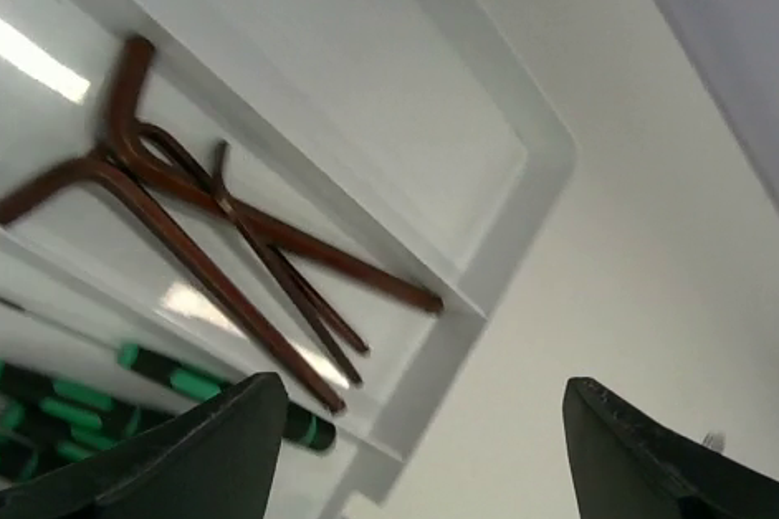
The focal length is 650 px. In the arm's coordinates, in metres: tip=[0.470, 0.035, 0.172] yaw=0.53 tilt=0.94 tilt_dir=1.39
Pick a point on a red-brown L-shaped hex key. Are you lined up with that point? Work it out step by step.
Red-brown L-shaped hex key: pixel (154, 172)
Spot straight below the gripper: (194, 296)
Error right in the picture ≈ -0.015 m
Error up in the picture ≈ 0.048 m
Picture right, in the arm's axes = (cos(yaw), sin(yaw)) = (cos(0.53), sin(0.53)) = (0.863, 0.506)
Picture up, in the arm's axes = (-sin(yaw), cos(yaw)) = (-0.506, 0.863)
Move = error right × picture right + error up × picture up = -0.015 × (0.863, 0.506) + 0.048 × (-0.506, 0.863) = (-0.037, 0.034) m
Target = tip + move = (0.470, 0.035) + (-0.037, 0.034) = (0.433, 0.069) m
Length of the move = √((-0.037)² + 0.034²) = 0.050 m
Lined up (within 0.02 m)? 0.050 ≥ 0.02, so no
